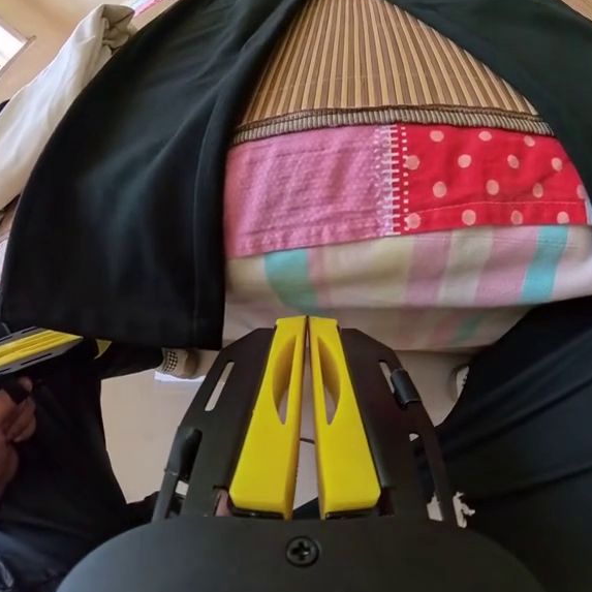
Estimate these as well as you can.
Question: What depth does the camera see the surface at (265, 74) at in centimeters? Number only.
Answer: 19.0

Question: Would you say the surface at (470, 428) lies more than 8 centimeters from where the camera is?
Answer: yes

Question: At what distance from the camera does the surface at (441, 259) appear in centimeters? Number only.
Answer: 15.1

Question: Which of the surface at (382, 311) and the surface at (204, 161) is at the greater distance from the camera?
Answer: surface at (382, 311)

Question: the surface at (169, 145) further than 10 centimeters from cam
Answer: yes

